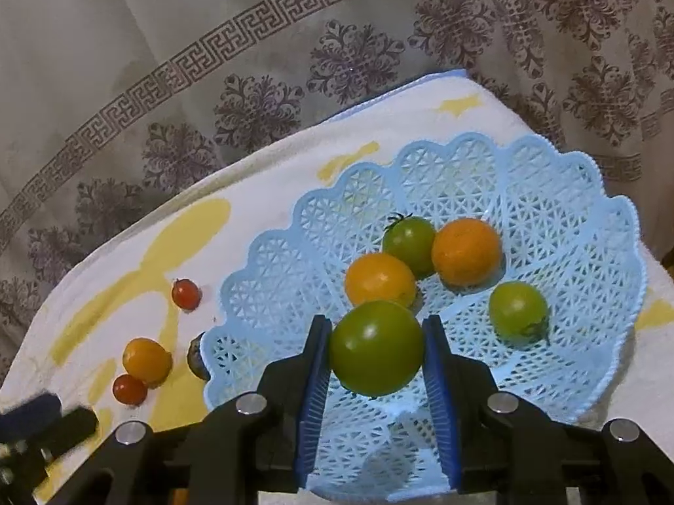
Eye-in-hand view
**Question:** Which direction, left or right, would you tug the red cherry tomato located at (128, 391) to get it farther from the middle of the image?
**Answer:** left

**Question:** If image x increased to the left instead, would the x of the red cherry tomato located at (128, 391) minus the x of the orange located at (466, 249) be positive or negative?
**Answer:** positive

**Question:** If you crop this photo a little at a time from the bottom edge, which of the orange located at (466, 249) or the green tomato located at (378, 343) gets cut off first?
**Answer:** the green tomato

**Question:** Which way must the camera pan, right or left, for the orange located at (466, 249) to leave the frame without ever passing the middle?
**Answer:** left

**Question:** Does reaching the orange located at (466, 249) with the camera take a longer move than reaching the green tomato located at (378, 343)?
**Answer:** yes

